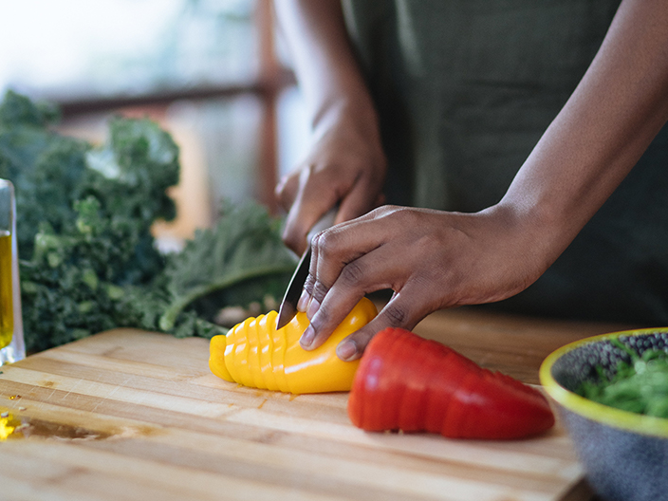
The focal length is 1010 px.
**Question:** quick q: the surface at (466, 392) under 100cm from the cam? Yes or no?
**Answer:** yes

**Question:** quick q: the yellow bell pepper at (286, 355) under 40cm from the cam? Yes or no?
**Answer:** no

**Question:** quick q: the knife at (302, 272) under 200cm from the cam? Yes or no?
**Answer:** yes

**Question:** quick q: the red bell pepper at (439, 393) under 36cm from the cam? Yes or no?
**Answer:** no

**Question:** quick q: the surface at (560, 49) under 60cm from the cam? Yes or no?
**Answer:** no

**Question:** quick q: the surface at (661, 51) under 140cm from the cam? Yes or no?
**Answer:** yes

